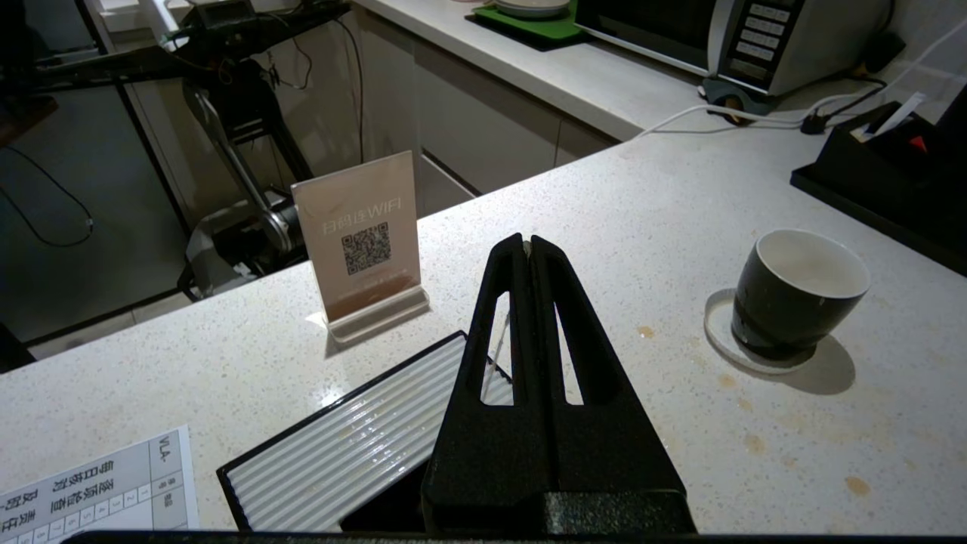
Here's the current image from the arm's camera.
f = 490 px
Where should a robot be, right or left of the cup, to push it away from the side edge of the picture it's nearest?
Right
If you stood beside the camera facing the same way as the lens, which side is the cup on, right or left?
Right
